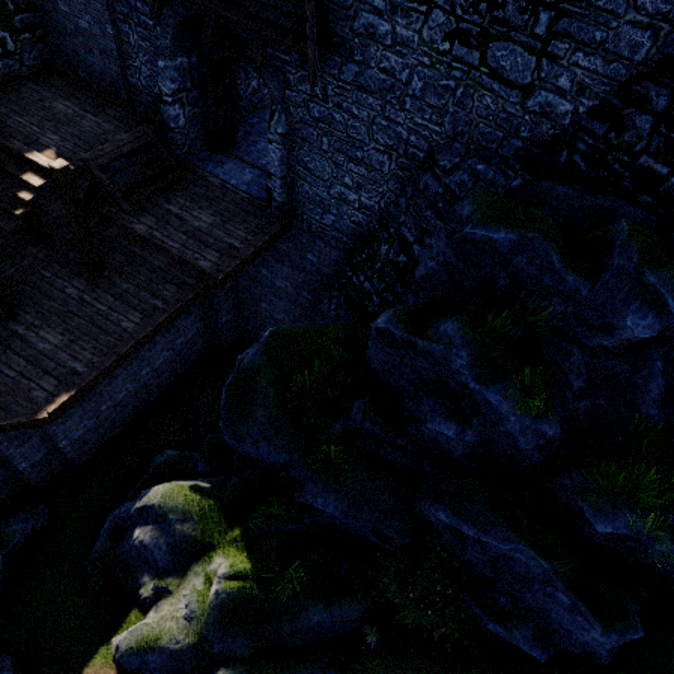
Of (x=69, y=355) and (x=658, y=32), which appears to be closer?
(x=658, y=32)

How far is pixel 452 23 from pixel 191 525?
11164mm

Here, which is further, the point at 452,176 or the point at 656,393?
the point at 452,176

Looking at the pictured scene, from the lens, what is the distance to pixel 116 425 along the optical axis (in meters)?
15.1

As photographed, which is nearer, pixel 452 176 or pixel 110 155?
pixel 452 176

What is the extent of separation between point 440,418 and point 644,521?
3.73 m

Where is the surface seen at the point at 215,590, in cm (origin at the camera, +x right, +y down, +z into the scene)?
(-255, 544, 1013)

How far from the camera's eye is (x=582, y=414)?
857 centimetres

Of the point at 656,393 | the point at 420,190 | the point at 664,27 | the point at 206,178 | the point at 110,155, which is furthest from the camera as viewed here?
the point at 206,178

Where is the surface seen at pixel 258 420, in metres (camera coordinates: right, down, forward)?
(-1.73, 1.91, 10.85)

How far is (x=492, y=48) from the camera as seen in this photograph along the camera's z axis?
8211mm

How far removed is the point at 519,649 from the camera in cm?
880

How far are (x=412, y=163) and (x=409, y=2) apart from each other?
8.95ft

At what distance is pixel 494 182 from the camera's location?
8.93 metres

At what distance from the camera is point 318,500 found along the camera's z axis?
10.0 m

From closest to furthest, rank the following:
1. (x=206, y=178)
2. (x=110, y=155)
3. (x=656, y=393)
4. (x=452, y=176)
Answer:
(x=656, y=393)
(x=452, y=176)
(x=110, y=155)
(x=206, y=178)

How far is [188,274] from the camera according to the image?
14.4 meters

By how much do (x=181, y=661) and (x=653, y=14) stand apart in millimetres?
14516

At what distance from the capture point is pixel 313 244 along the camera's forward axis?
43.4 feet

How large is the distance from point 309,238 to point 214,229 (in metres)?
2.43

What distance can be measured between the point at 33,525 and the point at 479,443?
11.8 meters

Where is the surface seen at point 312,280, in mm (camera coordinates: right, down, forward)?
(-666, -1582, 14204)

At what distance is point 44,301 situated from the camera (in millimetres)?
13108
